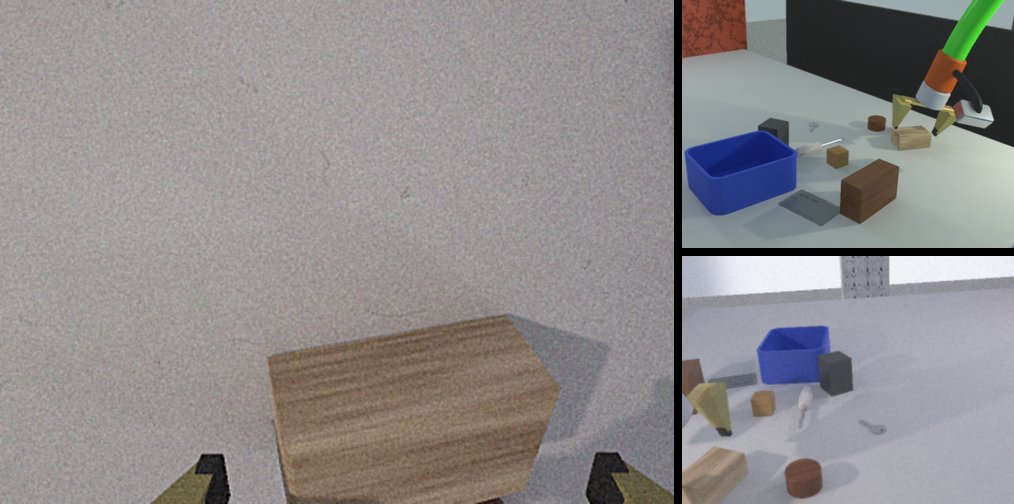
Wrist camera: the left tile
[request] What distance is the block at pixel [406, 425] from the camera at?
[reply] 12.0 cm
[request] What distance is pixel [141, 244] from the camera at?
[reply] 11.4 cm
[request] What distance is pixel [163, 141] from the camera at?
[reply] 10.3 cm
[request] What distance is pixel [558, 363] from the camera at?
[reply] 17.1 cm
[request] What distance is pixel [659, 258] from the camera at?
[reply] 15.5 cm
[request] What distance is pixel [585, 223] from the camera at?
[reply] 14.0 cm
